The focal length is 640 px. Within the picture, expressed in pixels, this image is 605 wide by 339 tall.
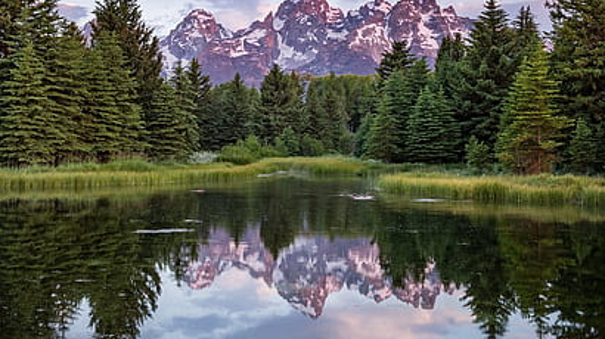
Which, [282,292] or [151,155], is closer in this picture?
[282,292]

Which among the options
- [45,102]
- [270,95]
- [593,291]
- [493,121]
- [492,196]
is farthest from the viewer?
[270,95]

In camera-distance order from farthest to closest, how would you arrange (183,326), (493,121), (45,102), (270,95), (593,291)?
(270,95), (493,121), (45,102), (593,291), (183,326)

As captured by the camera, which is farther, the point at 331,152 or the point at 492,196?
the point at 331,152

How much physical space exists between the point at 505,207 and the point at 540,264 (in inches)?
456

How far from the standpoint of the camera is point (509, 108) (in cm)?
3256

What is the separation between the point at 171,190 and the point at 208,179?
29.3 feet

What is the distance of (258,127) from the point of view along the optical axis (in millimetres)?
76149

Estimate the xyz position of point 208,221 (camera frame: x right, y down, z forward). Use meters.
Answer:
(-2.77, 1.53, 18.69)

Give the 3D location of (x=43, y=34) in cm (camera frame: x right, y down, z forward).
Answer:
(-1437, -748, 3464)

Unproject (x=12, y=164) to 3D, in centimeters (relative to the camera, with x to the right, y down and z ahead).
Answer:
(-1483, -26, 3188)

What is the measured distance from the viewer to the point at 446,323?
8.52 metres

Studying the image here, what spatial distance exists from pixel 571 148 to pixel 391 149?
17983mm

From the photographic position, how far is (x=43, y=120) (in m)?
31.8

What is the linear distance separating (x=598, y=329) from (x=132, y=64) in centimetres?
4345

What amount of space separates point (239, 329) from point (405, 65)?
60.0 metres

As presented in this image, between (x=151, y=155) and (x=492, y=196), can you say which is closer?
(x=492, y=196)

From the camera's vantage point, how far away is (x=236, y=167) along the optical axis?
46.1 meters

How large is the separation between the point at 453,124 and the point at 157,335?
121 ft

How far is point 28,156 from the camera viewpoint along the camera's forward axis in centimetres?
3182

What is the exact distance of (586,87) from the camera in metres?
35.5

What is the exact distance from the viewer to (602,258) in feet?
42.3

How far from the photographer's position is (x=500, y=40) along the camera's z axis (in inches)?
1696
